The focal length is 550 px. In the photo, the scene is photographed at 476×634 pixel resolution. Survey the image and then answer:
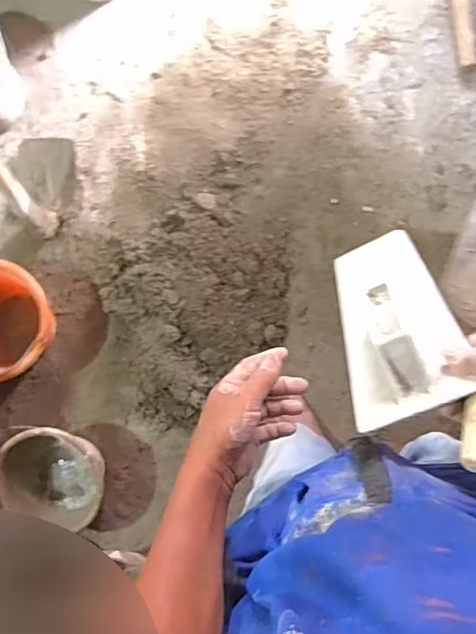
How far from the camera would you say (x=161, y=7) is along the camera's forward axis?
1401mm

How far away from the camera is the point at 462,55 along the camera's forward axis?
1.304 meters

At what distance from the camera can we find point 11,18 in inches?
59.60

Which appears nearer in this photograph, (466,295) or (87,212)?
(466,295)

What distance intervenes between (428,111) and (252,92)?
405 millimetres

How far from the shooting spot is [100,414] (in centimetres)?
136.5

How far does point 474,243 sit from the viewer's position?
56.3cm

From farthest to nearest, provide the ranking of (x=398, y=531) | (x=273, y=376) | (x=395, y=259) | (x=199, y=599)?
(x=395, y=259) > (x=273, y=376) > (x=199, y=599) > (x=398, y=531)

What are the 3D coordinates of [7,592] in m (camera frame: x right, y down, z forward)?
(-0.638, 0.765, 1.457)

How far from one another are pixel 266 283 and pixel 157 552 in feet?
2.962

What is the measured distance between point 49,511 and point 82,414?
0.247 meters

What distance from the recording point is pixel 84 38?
144.3 cm

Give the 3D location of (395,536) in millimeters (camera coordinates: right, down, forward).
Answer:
(103, 143, 340)

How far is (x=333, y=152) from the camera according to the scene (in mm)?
1350

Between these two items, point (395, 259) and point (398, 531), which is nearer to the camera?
point (398, 531)

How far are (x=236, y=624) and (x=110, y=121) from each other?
1.248 metres

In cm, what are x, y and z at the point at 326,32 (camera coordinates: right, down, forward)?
(20.6, -64.1, 137.8)

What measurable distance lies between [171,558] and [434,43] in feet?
4.274

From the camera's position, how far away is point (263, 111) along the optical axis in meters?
1.374

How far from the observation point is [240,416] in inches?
19.99

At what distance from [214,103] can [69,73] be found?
0.365m

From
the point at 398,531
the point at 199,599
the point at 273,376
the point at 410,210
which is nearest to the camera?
the point at 398,531
